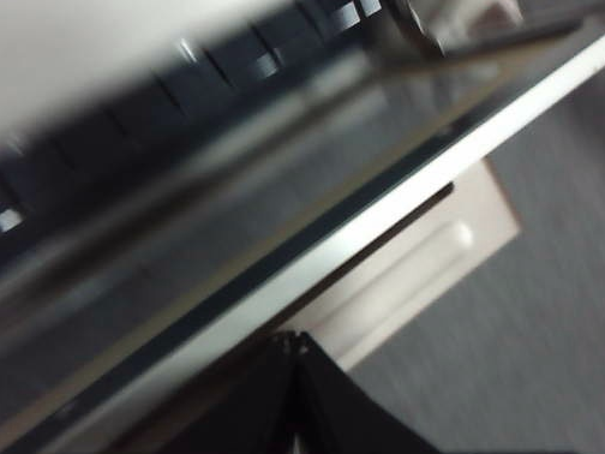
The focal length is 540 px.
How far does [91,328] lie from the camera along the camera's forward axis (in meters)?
0.285

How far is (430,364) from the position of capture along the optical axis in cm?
30.8

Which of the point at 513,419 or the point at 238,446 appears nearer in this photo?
the point at 238,446

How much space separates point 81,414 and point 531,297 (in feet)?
0.910

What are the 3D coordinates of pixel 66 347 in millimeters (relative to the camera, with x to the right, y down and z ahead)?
(-123, 63, 282)

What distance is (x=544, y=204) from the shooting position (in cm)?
33.7

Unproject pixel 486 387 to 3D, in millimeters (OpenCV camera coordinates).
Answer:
(105, 92, 311)

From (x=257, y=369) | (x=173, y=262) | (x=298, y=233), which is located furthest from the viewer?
(x=173, y=262)

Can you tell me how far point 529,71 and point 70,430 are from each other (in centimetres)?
14.1

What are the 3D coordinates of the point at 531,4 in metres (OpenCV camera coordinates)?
(0.149, -0.145, 0.364)

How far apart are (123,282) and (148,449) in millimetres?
181

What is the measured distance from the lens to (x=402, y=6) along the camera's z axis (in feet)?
0.882

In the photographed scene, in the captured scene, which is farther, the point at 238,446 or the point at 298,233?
the point at 298,233

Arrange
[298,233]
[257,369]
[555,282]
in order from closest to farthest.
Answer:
[257,369] → [298,233] → [555,282]

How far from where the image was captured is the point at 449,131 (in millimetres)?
140

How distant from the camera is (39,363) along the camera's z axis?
0.278 metres

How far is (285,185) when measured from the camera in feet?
1.030

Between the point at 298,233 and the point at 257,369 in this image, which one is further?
the point at 298,233

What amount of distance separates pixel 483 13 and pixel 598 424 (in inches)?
9.42

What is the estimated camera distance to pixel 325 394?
0.096m

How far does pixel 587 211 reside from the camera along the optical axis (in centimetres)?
34.0

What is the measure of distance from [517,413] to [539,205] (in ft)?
0.406

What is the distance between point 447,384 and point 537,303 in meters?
0.074
